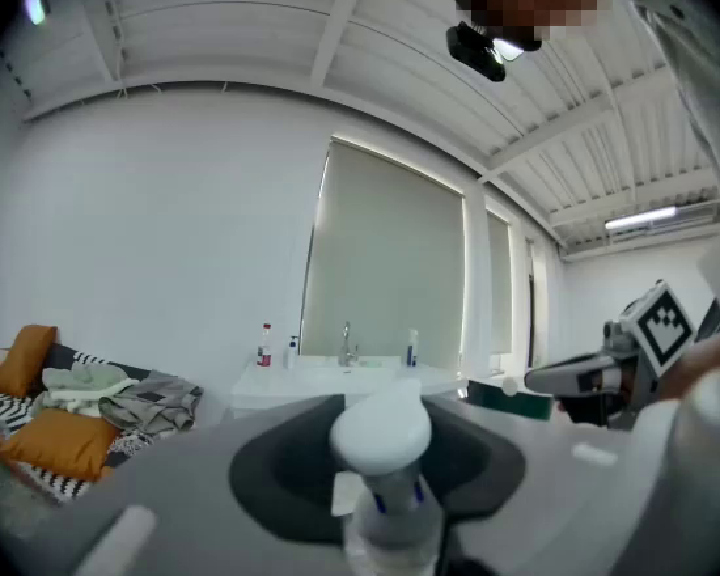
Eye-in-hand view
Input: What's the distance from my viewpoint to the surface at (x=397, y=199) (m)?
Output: Close to 1.69 metres.
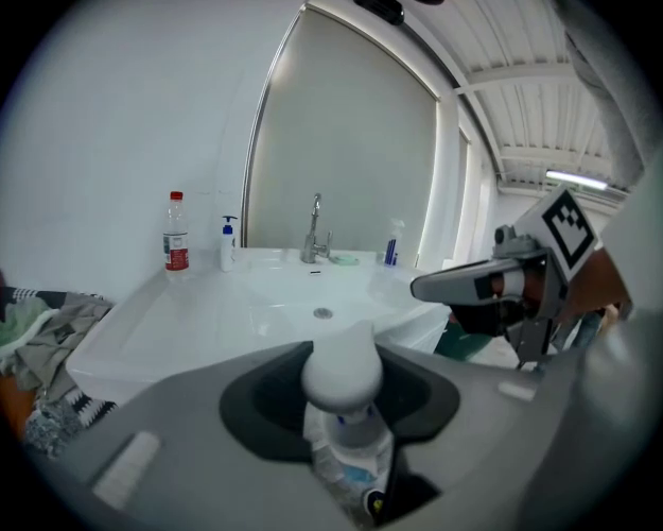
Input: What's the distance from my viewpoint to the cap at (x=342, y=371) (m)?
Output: Close to 0.07 metres.
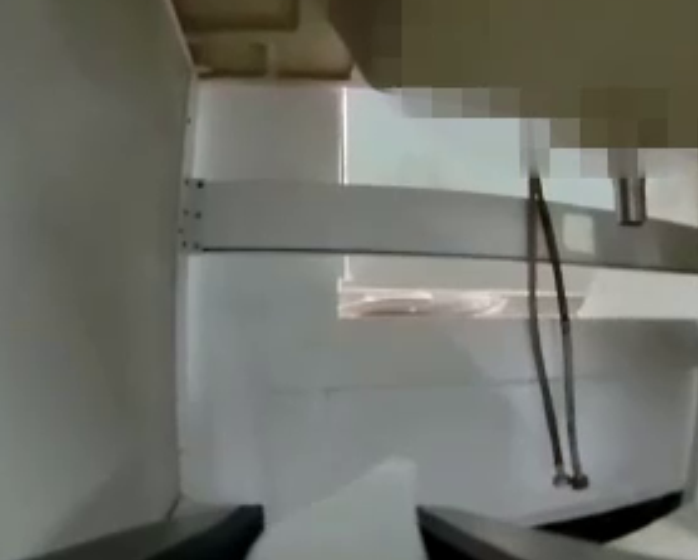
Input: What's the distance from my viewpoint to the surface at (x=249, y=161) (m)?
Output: Close to 0.45 metres.
